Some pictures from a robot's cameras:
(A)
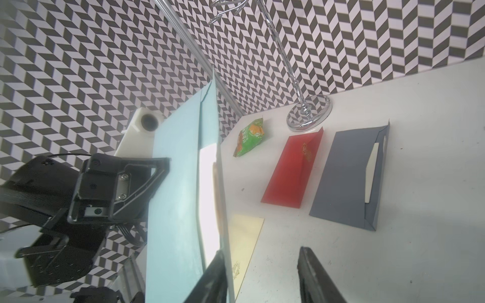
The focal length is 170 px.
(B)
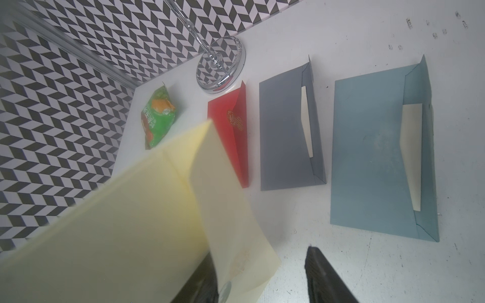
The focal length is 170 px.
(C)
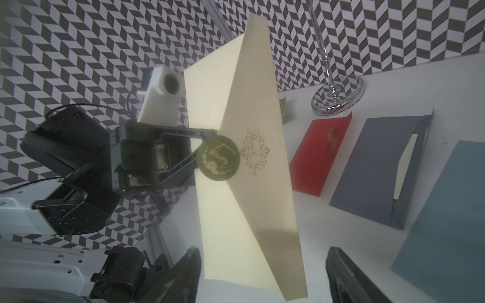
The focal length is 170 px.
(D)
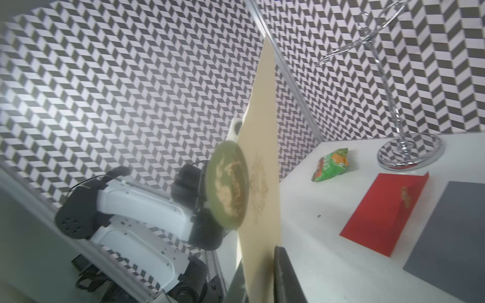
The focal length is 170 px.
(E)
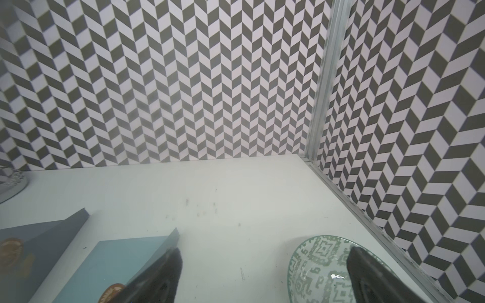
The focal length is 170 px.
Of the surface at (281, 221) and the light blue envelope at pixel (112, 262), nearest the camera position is the light blue envelope at pixel (112, 262).
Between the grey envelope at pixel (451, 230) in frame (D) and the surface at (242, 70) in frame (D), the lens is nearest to the grey envelope at pixel (451, 230) in frame (D).
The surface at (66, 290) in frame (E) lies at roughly 19 cm from the camera.
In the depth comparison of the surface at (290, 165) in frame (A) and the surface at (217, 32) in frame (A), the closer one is the surface at (290, 165) in frame (A).
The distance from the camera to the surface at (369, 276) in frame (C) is 22 cm.
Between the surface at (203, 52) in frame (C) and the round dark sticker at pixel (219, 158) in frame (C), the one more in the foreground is the round dark sticker at pixel (219, 158) in frame (C).
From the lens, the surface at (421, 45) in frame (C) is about 39 cm away.
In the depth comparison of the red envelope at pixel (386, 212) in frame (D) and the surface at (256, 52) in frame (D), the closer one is the red envelope at pixel (386, 212) in frame (D).
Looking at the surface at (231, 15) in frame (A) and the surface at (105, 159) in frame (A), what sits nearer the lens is the surface at (105, 159) in frame (A).
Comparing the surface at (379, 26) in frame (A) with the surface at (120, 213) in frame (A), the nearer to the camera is the surface at (120, 213) in frame (A).
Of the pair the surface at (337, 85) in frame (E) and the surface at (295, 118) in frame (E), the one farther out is the surface at (295, 118) in frame (E).
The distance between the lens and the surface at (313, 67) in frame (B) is 32 cm.
